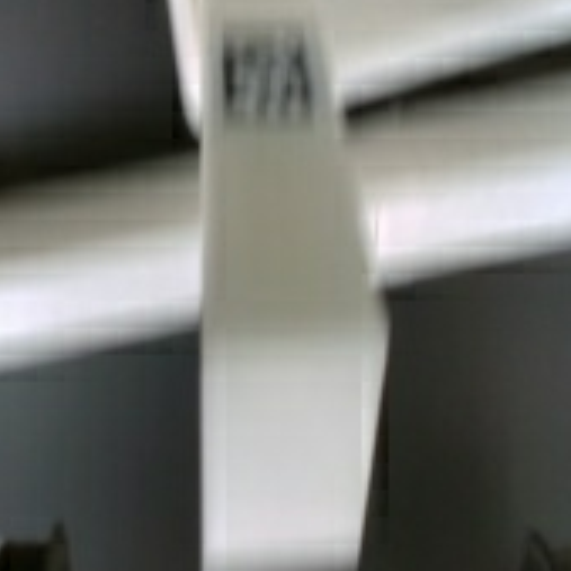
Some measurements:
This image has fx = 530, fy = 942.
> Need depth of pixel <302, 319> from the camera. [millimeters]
Roughly 87 mm from the viewpoint.
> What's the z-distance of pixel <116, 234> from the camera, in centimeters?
Roughly 21.0 cm from the viewpoint.
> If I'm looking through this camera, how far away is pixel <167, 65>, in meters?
Around 0.216 m.
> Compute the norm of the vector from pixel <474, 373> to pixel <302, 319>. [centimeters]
22.9 cm
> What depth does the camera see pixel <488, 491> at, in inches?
About 12.9 in.
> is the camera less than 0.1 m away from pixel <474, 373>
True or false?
False
